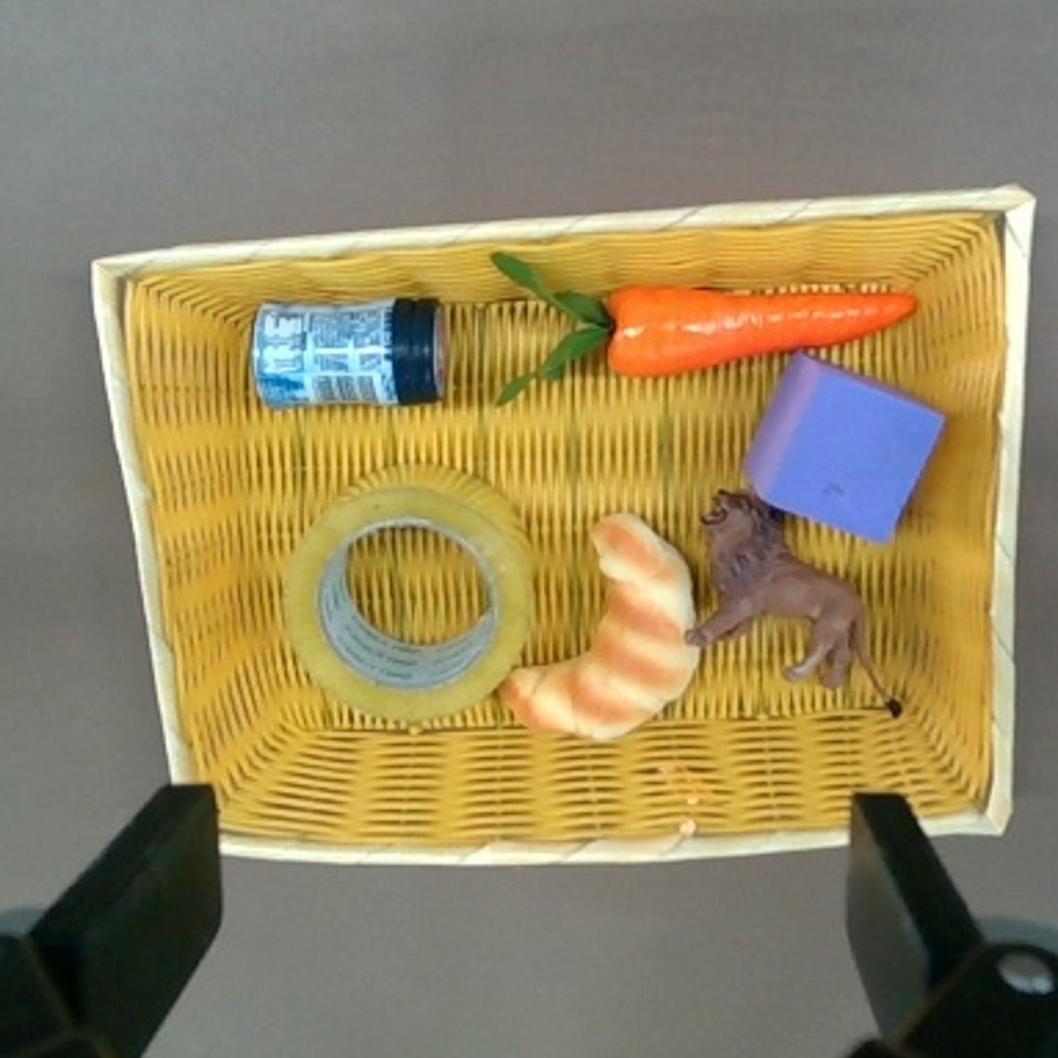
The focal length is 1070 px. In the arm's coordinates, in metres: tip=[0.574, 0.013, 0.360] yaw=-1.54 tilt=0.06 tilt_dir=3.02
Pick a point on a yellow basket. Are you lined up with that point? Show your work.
Yellow basket: pixel (752, 766)
Where the gripper would land: (592, 417)
Offset right in the image ≈ 0.077 m
Offset up in the image ≈ -0.167 m
Image right, in the arm's axes = (cos(yaw), sin(yaw)) = (cos(-1.54), sin(-1.54)) = (0.031, -1.000)
Image up, in the arm's axes = (-sin(yaw), cos(yaw)) = (1.000, 0.031)
Move = offset right × image right + offset up × image up = 0.077 × (0.031, -1.000) + (-0.167) × (1.000, 0.031) = (-0.165, -0.082) m
Target = tip + move = (0.574, 0.013) + (-0.165, -0.082) = (0.409, -0.069) m
Length of the move = √((-0.165)² + (-0.082)²) = 0.184 m
Lined up (within 0.02 m)? 0.184 ≥ 0.02, so no
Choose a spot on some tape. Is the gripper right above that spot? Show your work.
Tape: pixel (390, 678)
Where the gripper would land: (592, 417)
Offset right in the image ≈ -0.095 m
Offset up in the image ≈ -0.115 m
Image right, in the arm's axes = (cos(yaw), sin(yaw)) = (cos(-1.54), sin(-1.54)) = (0.031, -1.000)
Image up, in the arm's axes = (-sin(yaw), cos(yaw)) = (1.000, 0.031)
Move = offset right × image right + offset up × image up = -0.095 × (0.031, -1.000) + (-0.115) × (1.000, 0.031) = (-0.118, 0.091) m
Target = tip + move = (0.574, 0.013) + (-0.118, 0.091) = (0.456, 0.104) m
Length of the move = √((-0.118)² + 0.091²) = 0.149 m
Lined up (within 0.02 m)? 0.149 ≥ 0.02, so no
